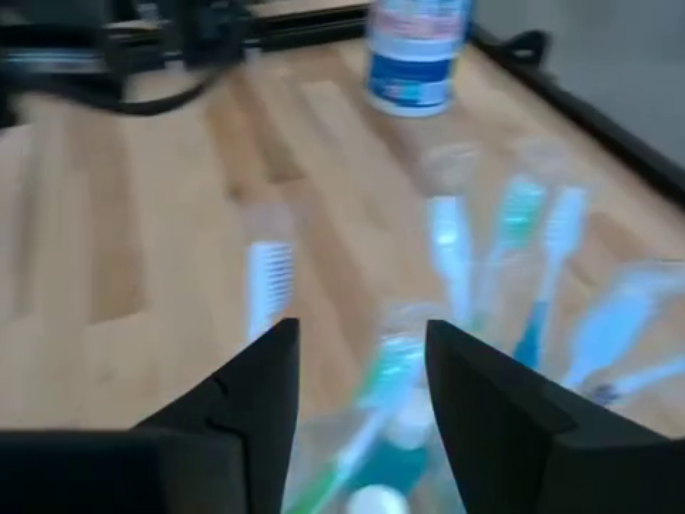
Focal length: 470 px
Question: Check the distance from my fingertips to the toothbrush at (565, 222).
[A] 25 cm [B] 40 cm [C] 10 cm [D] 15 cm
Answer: D

